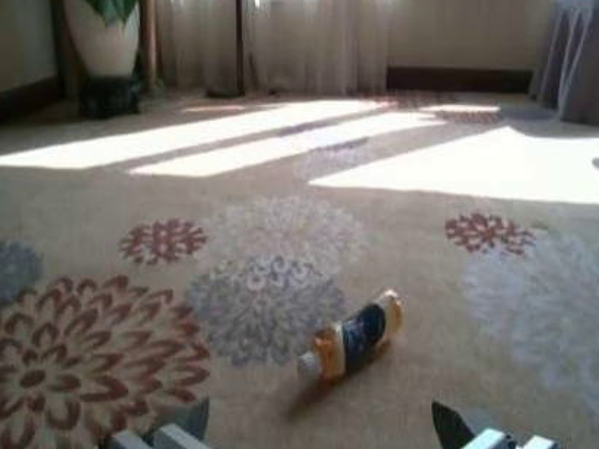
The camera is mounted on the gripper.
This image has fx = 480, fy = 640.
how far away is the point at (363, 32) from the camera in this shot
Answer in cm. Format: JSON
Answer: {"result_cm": 263.9}
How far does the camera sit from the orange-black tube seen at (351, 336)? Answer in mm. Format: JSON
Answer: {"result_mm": 748}
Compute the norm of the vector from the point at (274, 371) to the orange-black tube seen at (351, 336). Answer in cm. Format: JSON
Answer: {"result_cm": 13.5}
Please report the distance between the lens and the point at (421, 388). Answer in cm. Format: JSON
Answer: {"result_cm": 73.4}
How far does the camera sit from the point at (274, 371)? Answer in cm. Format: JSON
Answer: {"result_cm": 77.0}
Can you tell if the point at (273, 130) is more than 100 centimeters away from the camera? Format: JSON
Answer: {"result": true}
